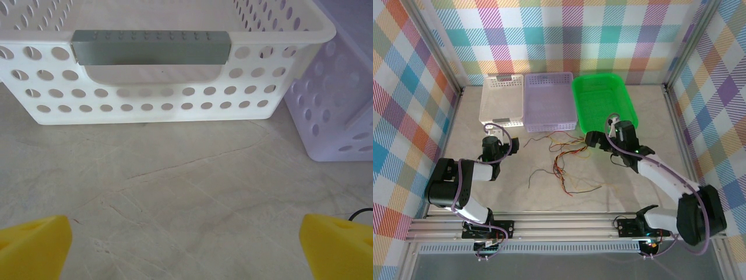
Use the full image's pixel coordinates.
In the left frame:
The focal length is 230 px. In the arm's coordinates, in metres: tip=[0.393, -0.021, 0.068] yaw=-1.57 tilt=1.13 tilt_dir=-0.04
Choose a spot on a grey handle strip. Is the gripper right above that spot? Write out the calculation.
Grey handle strip: pixel (150, 47)
Spot straight below the gripper: (178, 255)
Error right in the picture ≈ -0.019 m
Error up in the picture ≈ 0.078 m
Picture right, in the arm's axes = (cos(yaw), sin(yaw)) = (cos(-1.57), sin(-1.57)) = (0.001, -1.000)
Picture up, in the arm's axes = (-sin(yaw), cos(yaw)) = (1.000, 0.001)
Move = error right × picture right + error up × picture up = -0.019 × (0.001, -1.000) + 0.078 × (1.000, 0.001) = (0.078, 0.019) m
Target = tip + move = (0.393, -0.021) + (0.078, 0.019) = (0.471, -0.002) m
Length of the move = √(0.078² + 0.019²) = 0.080 m
Lined up (within 0.02 m)? 0.080 ≥ 0.02, so no
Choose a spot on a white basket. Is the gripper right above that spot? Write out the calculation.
White basket: pixel (175, 105)
Spot straight below the gripper: (178, 255)
Error right in the picture ≈ -0.004 m
Error up in the picture ≈ 0.095 m
Picture right, in the arm's axes = (cos(yaw), sin(yaw)) = (cos(-1.57), sin(-1.57)) = (0.001, -1.000)
Picture up, in the arm's axes = (-sin(yaw), cos(yaw)) = (1.000, 0.001)
Move = error right × picture right + error up × picture up = -0.004 × (0.001, -1.000) + 0.095 × (1.000, 0.001) = (0.095, 0.004) m
Target = tip + move = (0.393, -0.021) + (0.095, 0.004) = (0.488, -0.017) m
Length of the move = √(0.095² + 0.004²) = 0.095 m
Lined up (within 0.02 m)? 0.095 ≥ 0.02, so no
